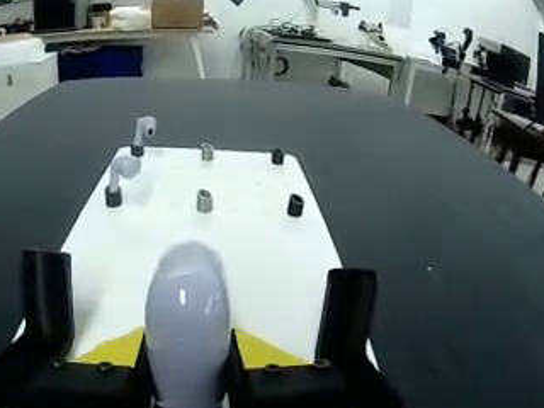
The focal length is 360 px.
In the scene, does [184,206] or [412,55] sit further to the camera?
[412,55]

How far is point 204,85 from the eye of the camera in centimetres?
56.9

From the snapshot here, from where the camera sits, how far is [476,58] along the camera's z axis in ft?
9.46

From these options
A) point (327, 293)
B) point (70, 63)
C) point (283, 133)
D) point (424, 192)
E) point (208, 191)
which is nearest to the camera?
point (327, 293)

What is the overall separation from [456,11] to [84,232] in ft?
12.97

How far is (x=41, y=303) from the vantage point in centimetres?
10.9

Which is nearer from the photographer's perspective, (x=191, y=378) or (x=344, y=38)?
(x=191, y=378)

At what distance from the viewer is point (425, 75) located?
3285 millimetres

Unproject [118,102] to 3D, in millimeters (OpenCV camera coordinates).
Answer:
(-208, -141, 448)

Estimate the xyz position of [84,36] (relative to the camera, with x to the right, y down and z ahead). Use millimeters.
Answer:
(-1247, -1176, 2036)

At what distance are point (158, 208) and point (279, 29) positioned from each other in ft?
7.87

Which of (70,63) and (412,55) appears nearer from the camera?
(70,63)

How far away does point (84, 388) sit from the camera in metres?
0.07

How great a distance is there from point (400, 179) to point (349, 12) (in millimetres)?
2760

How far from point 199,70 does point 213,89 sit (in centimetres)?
206.6

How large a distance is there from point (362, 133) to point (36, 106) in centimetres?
45.5

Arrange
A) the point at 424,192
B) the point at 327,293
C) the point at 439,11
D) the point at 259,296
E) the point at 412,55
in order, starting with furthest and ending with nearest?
the point at 439,11, the point at 412,55, the point at 424,192, the point at 259,296, the point at 327,293

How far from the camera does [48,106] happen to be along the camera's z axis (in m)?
0.42

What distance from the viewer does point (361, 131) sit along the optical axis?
457 millimetres

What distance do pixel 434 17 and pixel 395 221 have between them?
358.7cm

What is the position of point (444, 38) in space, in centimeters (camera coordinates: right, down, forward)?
(158.7, -139.4, 265.5)

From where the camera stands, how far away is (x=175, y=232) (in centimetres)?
20.7

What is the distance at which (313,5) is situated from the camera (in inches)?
97.91
